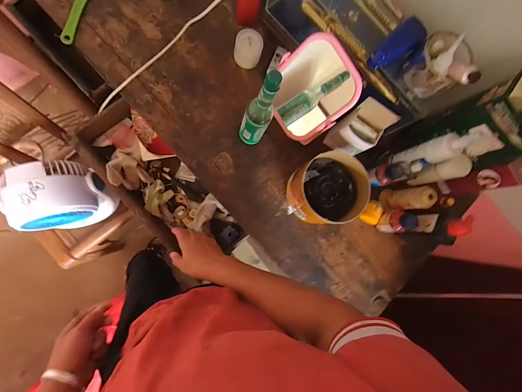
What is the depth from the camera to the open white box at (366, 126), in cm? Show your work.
Opposite edges: (331, 148), (379, 101)
True size parallel to the image plane ≈ 14.1 cm
Apparent size = √((379 − 331)² + (148 − 101)²) = 67 px
Focal length ≈ 260 px
Distance from the camera = focal length × true size / apparent size = 260 × 14.1 / 67 = 54.7 cm
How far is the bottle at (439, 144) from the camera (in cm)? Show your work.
Opposite edges: (389, 162), (495, 135)
True size parallel to the image plane ≈ 22.1 cm
Apparent size = √((495 − 389)² + (162 − 135)²) = 109 px
Distance from the camera = focal length × true size / apparent size = 260 × 22.1 / 109 = 52.7 cm
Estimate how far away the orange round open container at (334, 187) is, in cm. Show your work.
Opposite edges: (285, 187), (371, 187)
True size parallel to the image plane ≈ 17.9 cm
Apparent size = 371 − 285 = 86 px
Distance from the camera = focal length × true size / apparent size = 260 × 17.9 / 86 = 54.1 cm
